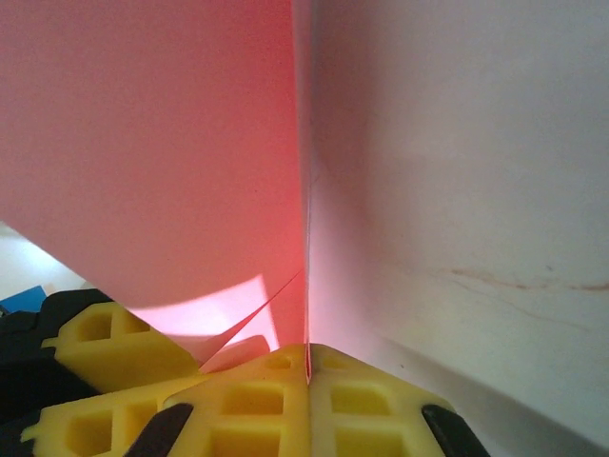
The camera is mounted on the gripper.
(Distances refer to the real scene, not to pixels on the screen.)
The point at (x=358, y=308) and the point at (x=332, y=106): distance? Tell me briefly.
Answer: Roughly 5.3 centimeters.
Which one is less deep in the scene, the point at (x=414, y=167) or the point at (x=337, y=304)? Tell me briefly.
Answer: The point at (x=414, y=167) is in front.
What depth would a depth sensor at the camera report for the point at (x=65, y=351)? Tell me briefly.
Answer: The point at (x=65, y=351) sits about 10.5 centimeters away.
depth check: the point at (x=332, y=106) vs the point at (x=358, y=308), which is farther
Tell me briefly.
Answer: The point at (x=358, y=308), it's more distant.
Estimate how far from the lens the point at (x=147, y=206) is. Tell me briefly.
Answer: Estimated at 9.2 centimeters.
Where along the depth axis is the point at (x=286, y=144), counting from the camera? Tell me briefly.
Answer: Close to 9.0 centimeters.
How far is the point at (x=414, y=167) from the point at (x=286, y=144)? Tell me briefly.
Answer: They're about 3.4 centimeters apart.
